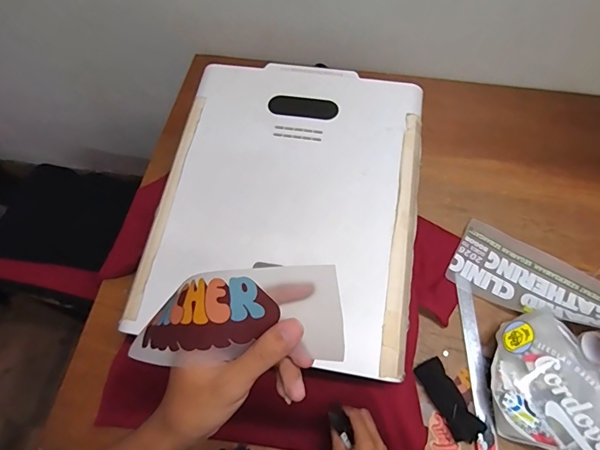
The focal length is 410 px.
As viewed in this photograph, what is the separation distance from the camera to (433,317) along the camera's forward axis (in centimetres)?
72.8

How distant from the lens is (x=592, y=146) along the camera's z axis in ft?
2.899

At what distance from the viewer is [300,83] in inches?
29.13

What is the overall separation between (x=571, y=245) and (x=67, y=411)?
37.04 inches

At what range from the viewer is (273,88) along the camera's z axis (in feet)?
2.413

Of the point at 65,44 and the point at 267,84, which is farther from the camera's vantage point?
the point at 65,44

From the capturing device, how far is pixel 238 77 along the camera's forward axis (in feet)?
2.461

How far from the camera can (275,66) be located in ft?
2.523

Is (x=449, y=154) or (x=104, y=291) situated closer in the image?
(x=104, y=291)

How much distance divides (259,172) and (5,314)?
1348mm

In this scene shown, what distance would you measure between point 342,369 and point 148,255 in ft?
1.102

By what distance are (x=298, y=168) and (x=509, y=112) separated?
566 millimetres

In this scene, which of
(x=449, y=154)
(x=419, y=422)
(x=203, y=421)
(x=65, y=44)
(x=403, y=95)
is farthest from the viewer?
(x=65, y=44)

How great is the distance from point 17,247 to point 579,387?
146.8 cm

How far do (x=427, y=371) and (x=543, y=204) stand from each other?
414 millimetres

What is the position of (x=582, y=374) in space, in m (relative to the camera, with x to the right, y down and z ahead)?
(0.447, 0.237, 0.657)

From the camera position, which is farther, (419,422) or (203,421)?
(419,422)

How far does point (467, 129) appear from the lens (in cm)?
90.5

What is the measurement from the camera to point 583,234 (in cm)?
78.9

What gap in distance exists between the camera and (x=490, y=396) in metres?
0.669

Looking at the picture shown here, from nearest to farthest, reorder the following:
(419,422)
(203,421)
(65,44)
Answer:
(203,421)
(419,422)
(65,44)

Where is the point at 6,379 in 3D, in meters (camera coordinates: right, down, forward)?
(-1.047, 0.549, 1.429)

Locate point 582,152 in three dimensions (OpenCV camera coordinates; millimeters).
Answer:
(591, -152, 871)
